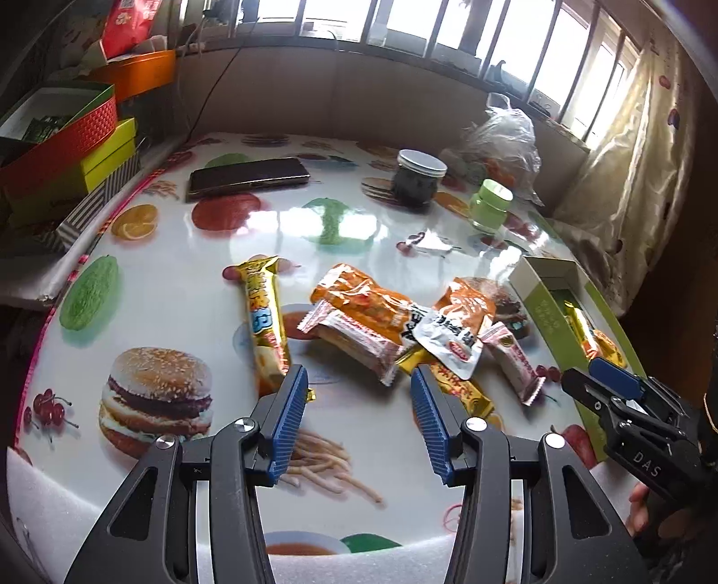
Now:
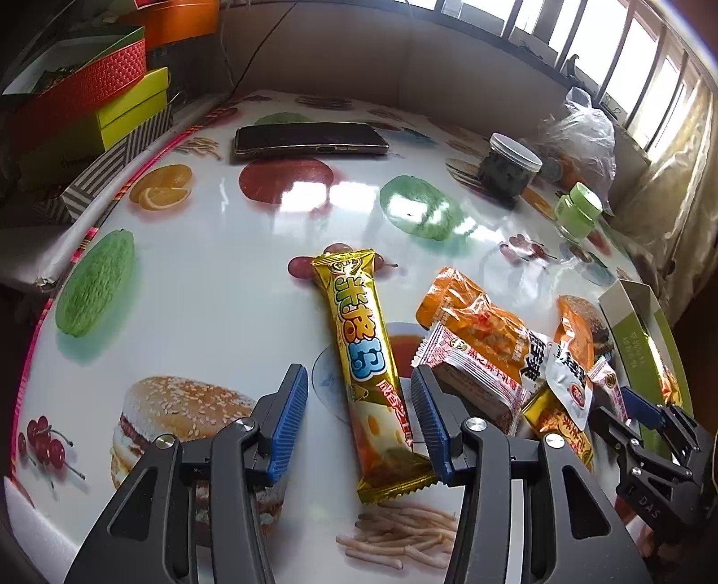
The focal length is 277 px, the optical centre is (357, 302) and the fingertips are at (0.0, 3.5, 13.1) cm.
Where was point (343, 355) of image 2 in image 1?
[249, 322]
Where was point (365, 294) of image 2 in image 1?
[264, 282]
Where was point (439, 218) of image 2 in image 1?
[341, 228]
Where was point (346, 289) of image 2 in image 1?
[253, 281]
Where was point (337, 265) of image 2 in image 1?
[250, 267]
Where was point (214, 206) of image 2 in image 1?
[173, 235]
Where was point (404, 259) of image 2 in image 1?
[307, 261]
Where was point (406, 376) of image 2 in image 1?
[295, 338]
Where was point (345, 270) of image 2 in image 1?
[254, 269]
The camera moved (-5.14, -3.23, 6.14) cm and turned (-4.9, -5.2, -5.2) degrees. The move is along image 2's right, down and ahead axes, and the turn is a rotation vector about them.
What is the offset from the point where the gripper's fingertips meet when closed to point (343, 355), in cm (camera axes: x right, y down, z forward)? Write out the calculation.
In image 1: (249, 322)
Lens distortion: too large to triangulate
Estimated depth ≈ 12.4 cm
Right of the camera = (x − centre x) × depth / focal length = (343 − 357) × 12.4 / 277 = -0.6 cm
Down from the camera = (y − centre y) × depth / focal length = (355 − 302) × 12.4 / 277 = 2.4 cm
Offset = (right, down, depth) − fingertips = (-0.6, 2.4, 12.4) − (0.0, 3.5, 13.1) = (-0.6, -1.1, -0.7) cm
Between the fingers? maybe
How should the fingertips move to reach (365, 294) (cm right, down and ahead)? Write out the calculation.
In image 1: (264, 282)
Lens distortion: too large to triangulate
Estimated depth ≈ 13.7 cm
Right of the camera = (x − centre x) × depth / focal length = (365 − 357) × 13.7 / 277 = 0.4 cm
Down from the camera = (y − centre y) × depth / focal length = (294 − 302) × 13.7 / 277 = -0.4 cm
Offset = (right, down, depth) − fingertips = (0.4, -0.4, 13.7) − (0.0, 3.5, 13.1) = (0.4, -3.9, 0.6) cm
Between the fingers? no
